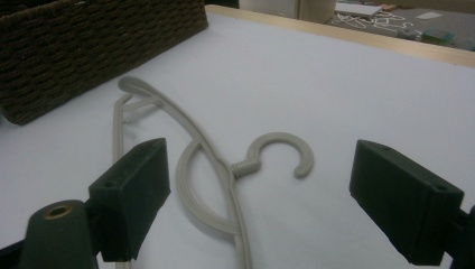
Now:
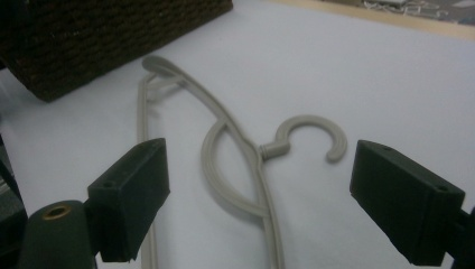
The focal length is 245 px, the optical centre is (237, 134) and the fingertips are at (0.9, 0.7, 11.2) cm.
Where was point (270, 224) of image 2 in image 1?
[241, 241]
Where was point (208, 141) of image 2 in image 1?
[183, 161]
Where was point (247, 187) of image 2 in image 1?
[220, 206]
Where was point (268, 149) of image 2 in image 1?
[239, 167]
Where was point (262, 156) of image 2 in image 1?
[234, 174]
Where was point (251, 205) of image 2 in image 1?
[223, 224]
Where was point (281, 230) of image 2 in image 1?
[251, 246]
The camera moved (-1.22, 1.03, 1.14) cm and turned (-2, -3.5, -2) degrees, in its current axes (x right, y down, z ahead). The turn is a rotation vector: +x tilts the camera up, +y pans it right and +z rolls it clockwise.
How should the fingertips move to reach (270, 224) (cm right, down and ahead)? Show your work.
In image 1: (241, 241)
Lens distortion: small
Without the rotation = (241, 241) rotated by (2, 3.5, 2) degrees = (252, 232)
Parallax in x = 252 − 270 = -18 px
Pixels from centre = 252 − 237 = 15 px
Depth = (focal length × move right − pixels from centre × move ahead) ÷ parallax = (245 × (-1.22) − 15 × 1.14) ÷ (-18) = (-298.9 − 17.1) ÷ (-18) = -316 ÷ (-18) = 17.6 cm
Right of the camera = (x − centre x) × depth ÷ focal length = (270 − 237) × 17.6 ÷ 245 = 2.4 cm
Down from the camera = (y − centre y) × depth ÷ focal length = (224 − 134) × 17.6 ÷ 245 = 6.5 cm
From the fingertips = (right, down, depth) − fingertips = (2.4, 6.5, 17.6) − (0.9, 0.7, 11.2) = (1.5, 5.8, 6.4) cm
Between the fingers? no
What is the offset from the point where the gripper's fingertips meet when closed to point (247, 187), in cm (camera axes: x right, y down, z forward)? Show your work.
In image 1: (220, 206)
Lens distortion: small
Without the rotation = (220, 206) rotated by (2, 3.5, 2) degrees = (233, 196)
Parallax in x = 233 − 247 = -14 px
Pixels from centre = 233 − 237 = -4 px
Depth = (focal length × move right − pixels from centre × move ahead) ÷ parallax = (245 × (-1.22) − (-4) × 1.14) ÷ (-14) = (-298.9 − (-4.56)) ÷ (-14) = -294.34 ÷ (-14) = 21.0 cm
Right of the camera = (x − centre x) × depth ÷ focal length = (247 − 237) × 21.0 ÷ 245 = 0.9 cm
Down from the camera = (y − centre y) × depth ÷ focal length = (187 − 134) × 21.0 ÷ 245 = 4.5 cm
From the fingertips = (right, down, depth) − fingertips = (0.9, 4.5, 21.0) − (0.9, 0.7, 11.2) = (0.0, 3.8, 9.8) cm
Between the fingers? no
